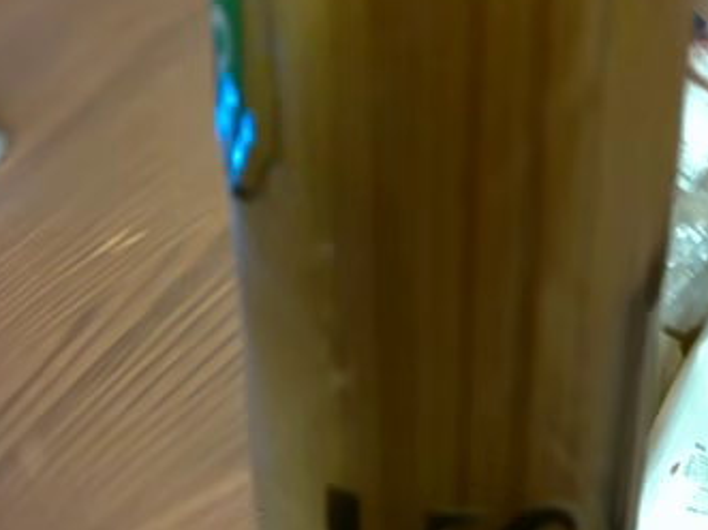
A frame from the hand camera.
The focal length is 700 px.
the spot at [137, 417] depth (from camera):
412 mm
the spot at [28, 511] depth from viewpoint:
443 mm
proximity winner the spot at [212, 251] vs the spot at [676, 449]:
the spot at [676, 449]
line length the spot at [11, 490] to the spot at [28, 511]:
17 mm
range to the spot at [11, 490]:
446 mm
